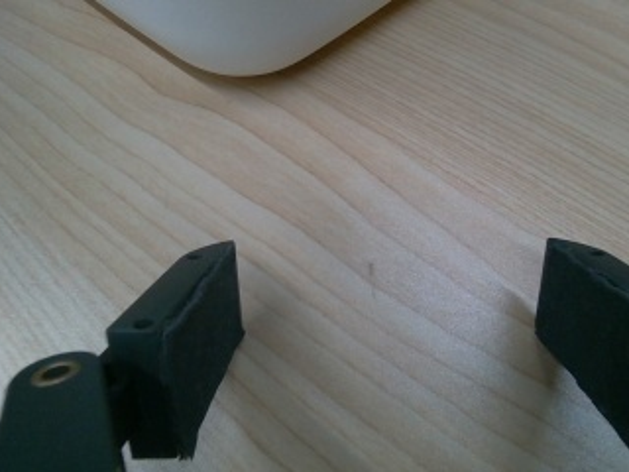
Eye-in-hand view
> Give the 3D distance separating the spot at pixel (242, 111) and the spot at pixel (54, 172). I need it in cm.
5.9 cm.
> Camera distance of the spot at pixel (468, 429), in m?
0.091 m.
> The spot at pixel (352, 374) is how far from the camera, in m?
0.099 m.
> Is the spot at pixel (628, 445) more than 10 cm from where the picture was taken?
No.
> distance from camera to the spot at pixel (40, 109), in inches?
5.9 in.
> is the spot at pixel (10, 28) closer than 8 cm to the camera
No.
